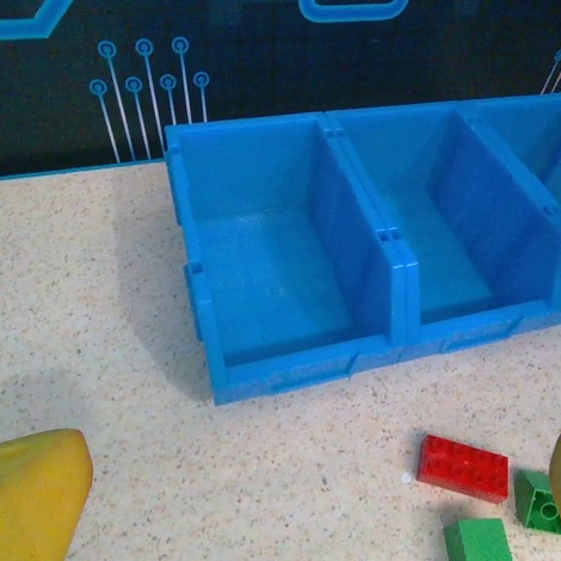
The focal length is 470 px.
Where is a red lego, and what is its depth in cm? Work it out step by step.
Pixel: (461, 468)
Opposite edges: (420, 456), (507, 482)
Apparent span = √((507 - 420)² + (482 - 456)²) = 91 px
True span ≈ 6.6 cm
Depth = focal length · true span / apparent span = 470 · 6.6 / 91 = 34.1 cm
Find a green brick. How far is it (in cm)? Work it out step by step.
Pixel: (476, 543)
Opposite edges: (447, 546), (507, 546)
Apparent span = 507 - 447 = 60 px
True span ≈ 4.0 cm
Depth = focal length · true span / apparent span = 470 · 4.0 / 60 = 31.3 cm
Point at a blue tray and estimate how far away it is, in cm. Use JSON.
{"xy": [361, 239], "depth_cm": 39.0}
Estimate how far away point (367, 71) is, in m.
0.580
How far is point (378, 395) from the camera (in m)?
0.398
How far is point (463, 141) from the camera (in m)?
0.484
